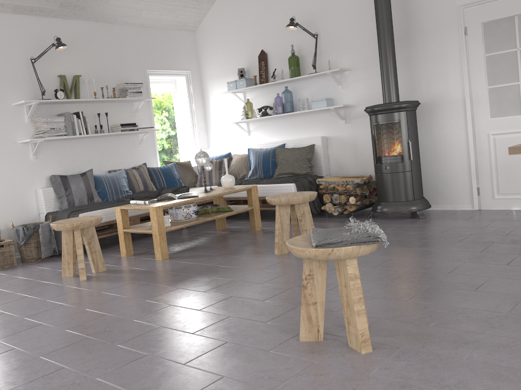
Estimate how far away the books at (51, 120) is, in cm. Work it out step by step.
Edges: (33, 120), (64, 119)
Real size ≈ 34.6 cm
Size in pixels = √((64 - 33)² + (120 - 119)²) = 31 px
Focal length ≈ 540 px
Depth = focal length · real size / size in pixels = 540 · 34.6 / 31 = 602.7 cm
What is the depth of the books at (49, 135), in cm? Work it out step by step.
Edges: (33, 136), (66, 133)
Real size ≈ 37.0 cm
Size in pixels = √((66 - 33)² + (136 - 133)²) = 33 px
Depth = focal length · real size / size in pixels = 540 · 37.0 / 33 = 605.5 cm
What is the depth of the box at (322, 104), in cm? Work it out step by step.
Edges: (311, 105), (332, 101)
Real size ≈ 25.6 cm
Size in pixels = √((332 - 311)² + (105 - 101)²) = 21 px
Depth = focal length · real size / size in pixels = 540 · 25.6 / 21 = 658.3 cm
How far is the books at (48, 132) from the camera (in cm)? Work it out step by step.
Edges: (34, 134), (65, 131)
Real size ≈ 34.8 cm
Size in pixels = √((65 - 34)² + (134 - 131)²) = 31 px
Depth = focal length · real size / size in pixels = 540 · 34.8 / 31 = 606.2 cm
